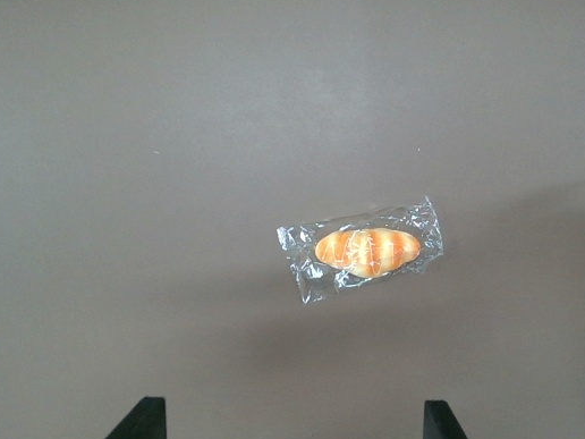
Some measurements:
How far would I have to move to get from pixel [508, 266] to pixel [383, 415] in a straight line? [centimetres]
The 3D distance between pixel [508, 266] and pixel [383, 415] comes to 26.7 cm.
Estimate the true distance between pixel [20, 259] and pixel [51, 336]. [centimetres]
Straight-line distance, pixel [20, 259] to pixel [51, 336]: 10.9 cm.
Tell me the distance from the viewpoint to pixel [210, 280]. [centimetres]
The z-distance from the camera to pixel [210, 280] is 57.9 cm.
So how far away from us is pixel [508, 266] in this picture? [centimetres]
Seen from the camera, pixel [508, 266] lies at a depth of 55.9 cm.
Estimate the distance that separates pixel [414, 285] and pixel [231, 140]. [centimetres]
Between pixel [414, 285] and pixel [231, 140], the distance is 29.9 cm.
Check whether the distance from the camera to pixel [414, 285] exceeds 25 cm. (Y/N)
Y.
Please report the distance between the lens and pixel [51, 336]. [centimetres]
The range from the camera to pixel [51, 336] is 59.9 cm.
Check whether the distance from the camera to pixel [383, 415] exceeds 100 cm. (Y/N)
N.
